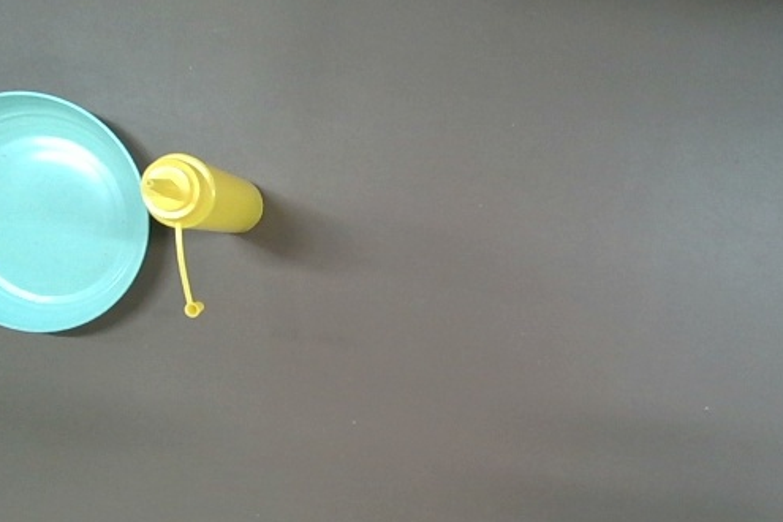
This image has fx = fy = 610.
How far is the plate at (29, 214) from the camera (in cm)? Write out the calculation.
Physical span ≈ 20.0 cm
Edges: (30, 92), (30, 331)
Span in the image = 331 - 92 = 239 px
Distance from the camera = focal length · physical span / span in the image = 610 · 20.0 / 239 = 51.0 cm
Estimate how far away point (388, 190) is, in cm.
52.4
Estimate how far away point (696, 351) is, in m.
0.54
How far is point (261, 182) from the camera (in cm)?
52.5
